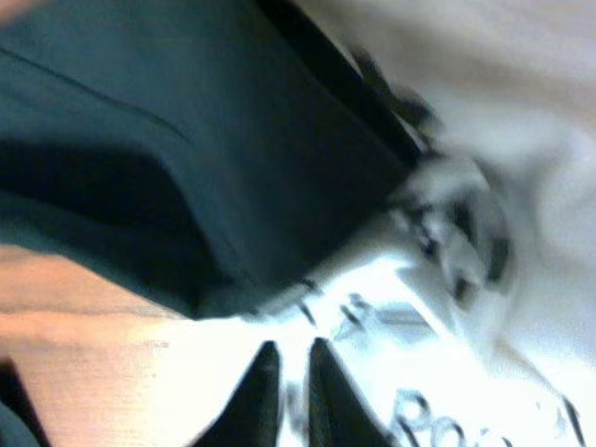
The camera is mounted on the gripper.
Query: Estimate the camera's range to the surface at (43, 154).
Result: Roughly 6.9 in
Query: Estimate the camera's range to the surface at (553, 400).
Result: Roughly 6.0 in
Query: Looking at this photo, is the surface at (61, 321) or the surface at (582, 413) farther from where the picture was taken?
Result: The surface at (61, 321)
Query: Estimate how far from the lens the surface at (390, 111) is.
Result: Roughly 5.6 in
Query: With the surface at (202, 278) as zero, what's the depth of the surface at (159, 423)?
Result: Roughly 1.1 in
